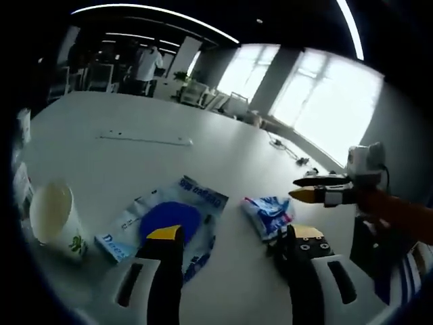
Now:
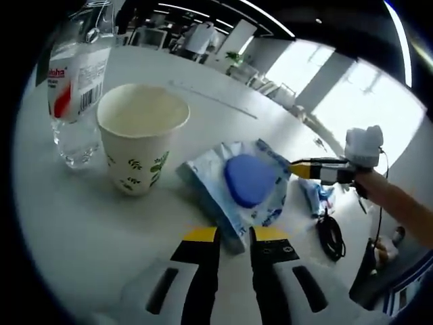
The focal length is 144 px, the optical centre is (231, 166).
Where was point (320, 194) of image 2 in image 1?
[265, 215]
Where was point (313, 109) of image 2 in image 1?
[269, 110]
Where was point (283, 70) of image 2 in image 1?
[232, 78]
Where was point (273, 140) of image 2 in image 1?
[210, 167]
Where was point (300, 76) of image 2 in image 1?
[250, 81]
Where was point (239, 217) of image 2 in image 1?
hidden
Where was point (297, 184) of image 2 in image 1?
[240, 212]
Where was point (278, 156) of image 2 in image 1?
[206, 190]
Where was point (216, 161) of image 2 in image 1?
[129, 221]
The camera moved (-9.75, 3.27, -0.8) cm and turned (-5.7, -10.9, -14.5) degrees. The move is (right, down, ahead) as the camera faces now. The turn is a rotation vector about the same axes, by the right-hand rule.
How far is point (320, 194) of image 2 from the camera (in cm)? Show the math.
In image 1: (265, 215)
Lens distortion: too large to triangulate
Depth ≈ 27.2 cm
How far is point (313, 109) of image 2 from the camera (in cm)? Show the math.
In image 1: (269, 110)
Lens distortion: too large to triangulate
Depth ≈ 231.9 cm
